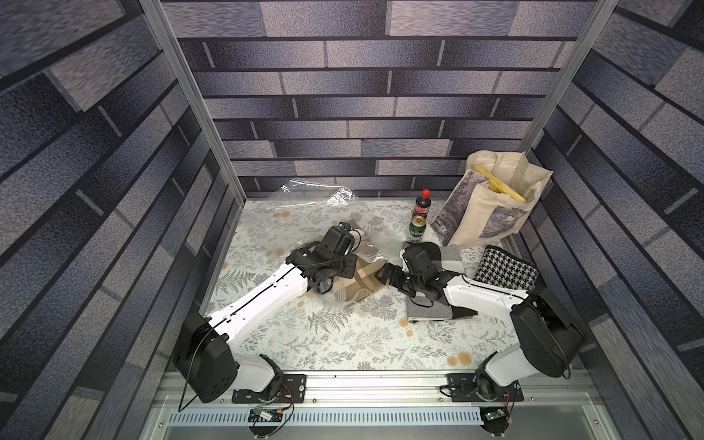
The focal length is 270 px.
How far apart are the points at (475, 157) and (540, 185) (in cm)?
24.7
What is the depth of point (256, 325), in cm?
47.6
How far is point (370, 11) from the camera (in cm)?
74.0
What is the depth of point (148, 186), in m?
0.706
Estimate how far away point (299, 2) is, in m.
0.720
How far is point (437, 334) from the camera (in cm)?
85.3
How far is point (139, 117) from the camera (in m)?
0.678
